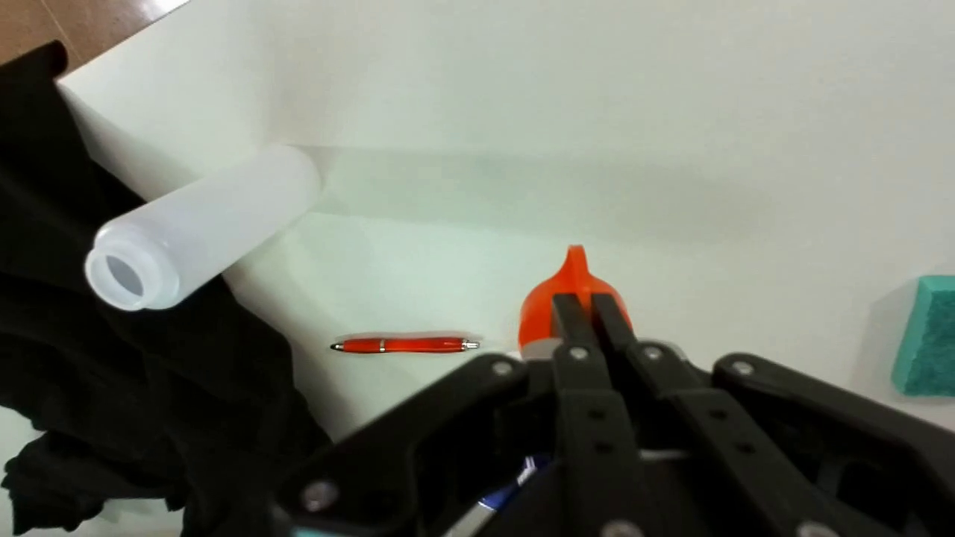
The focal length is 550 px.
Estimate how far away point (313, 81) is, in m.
0.39
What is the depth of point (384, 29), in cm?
35.4
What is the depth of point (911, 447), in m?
0.10
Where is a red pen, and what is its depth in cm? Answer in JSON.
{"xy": [369, 345], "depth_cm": 47.3}
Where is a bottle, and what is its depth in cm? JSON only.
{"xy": [164, 247], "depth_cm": 28.7}
